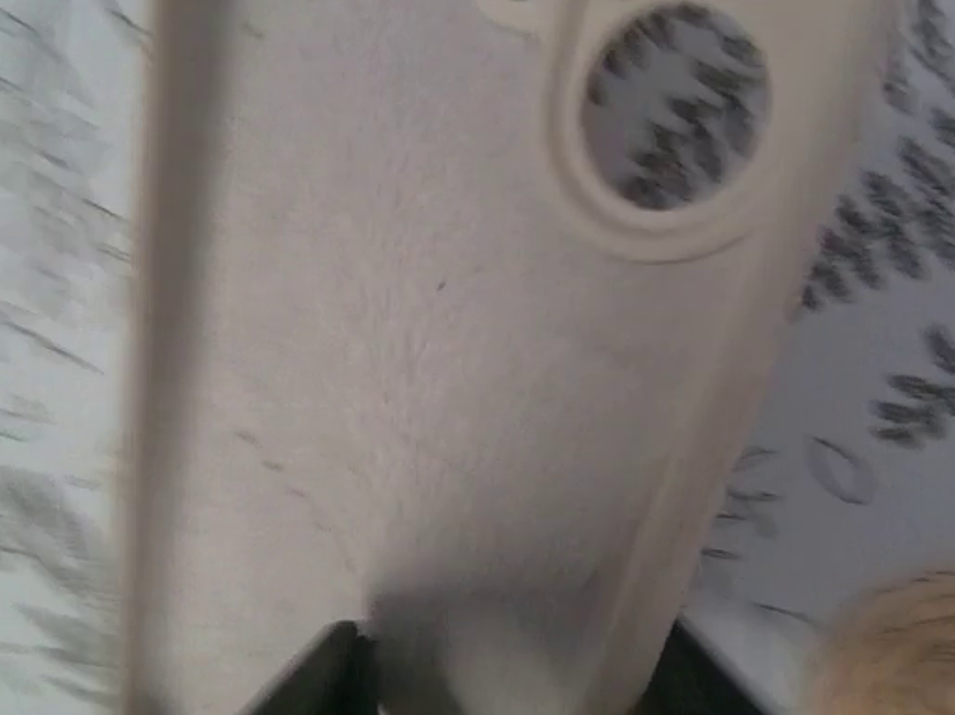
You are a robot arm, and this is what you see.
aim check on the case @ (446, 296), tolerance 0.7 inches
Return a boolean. False
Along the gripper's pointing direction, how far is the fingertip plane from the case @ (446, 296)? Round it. 2 centimeters.
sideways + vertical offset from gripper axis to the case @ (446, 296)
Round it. Left: 1 centimeter, up: 4 centimeters.
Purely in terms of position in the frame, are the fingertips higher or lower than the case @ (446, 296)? In the frame, the fingertips appear lower than the case @ (446, 296).
